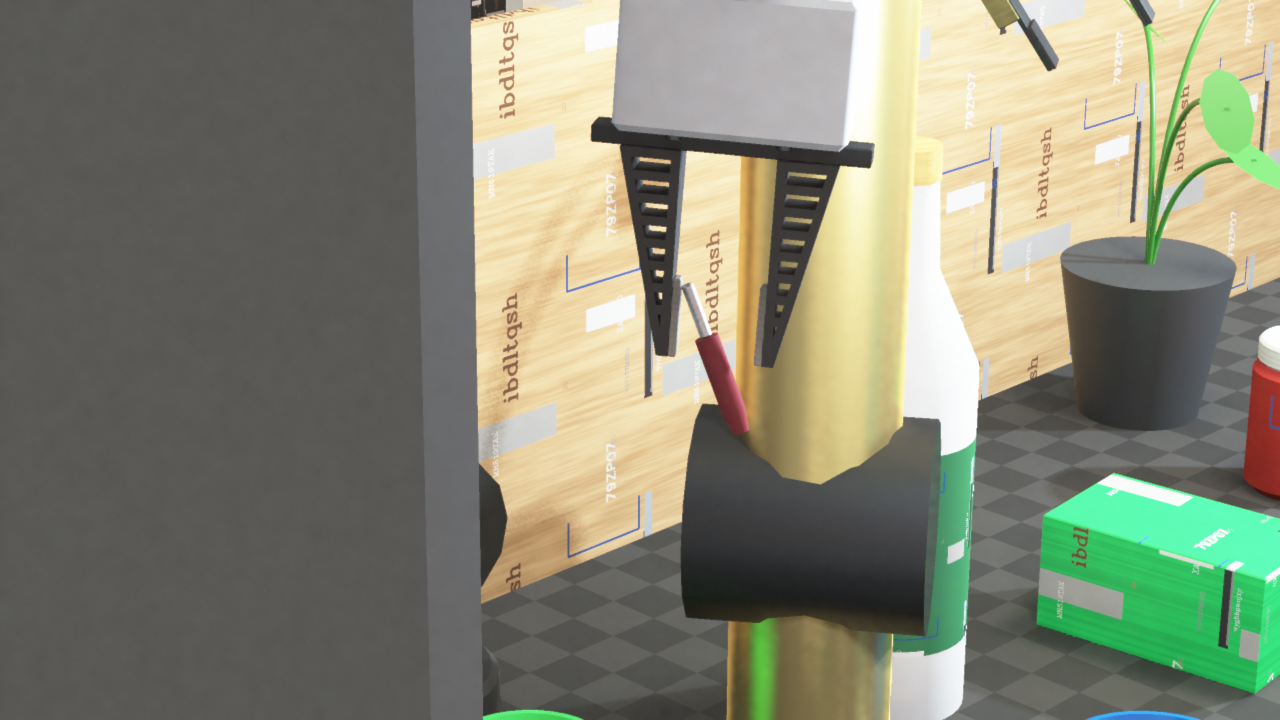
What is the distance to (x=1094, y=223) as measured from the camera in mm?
2458

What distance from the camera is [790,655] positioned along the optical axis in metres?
1.218

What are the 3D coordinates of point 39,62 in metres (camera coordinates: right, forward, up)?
(-0.184, 0.835, 0.091)

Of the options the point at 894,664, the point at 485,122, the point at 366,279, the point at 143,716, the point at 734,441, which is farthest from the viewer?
the point at 485,122

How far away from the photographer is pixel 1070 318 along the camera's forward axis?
1.797 metres

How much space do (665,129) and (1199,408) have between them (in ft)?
3.487

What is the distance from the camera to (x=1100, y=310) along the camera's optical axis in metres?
1.763

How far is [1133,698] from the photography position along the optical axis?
4.704 feet

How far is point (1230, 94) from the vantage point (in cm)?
160.6

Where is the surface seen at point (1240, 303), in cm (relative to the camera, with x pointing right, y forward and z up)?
(45.0, 203.5, 4.2)

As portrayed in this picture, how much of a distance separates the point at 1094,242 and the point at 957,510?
0.509 m

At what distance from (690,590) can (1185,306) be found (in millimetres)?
650

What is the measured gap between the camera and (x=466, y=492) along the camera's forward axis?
762mm

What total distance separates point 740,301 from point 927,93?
1.075 metres

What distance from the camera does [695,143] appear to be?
32.73 inches

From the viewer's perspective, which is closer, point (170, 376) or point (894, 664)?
point (170, 376)
